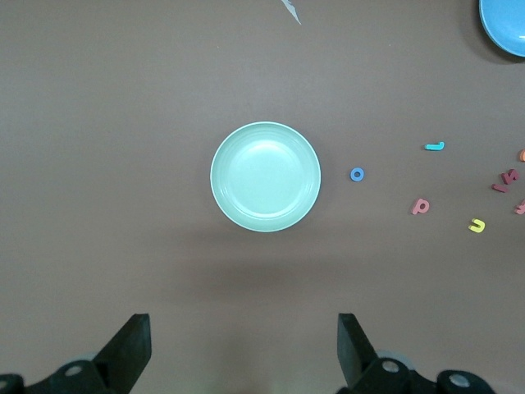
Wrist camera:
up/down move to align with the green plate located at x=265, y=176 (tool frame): Up: 2.7 in
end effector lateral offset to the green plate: Right: 0.4 in
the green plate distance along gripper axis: 16.9 in
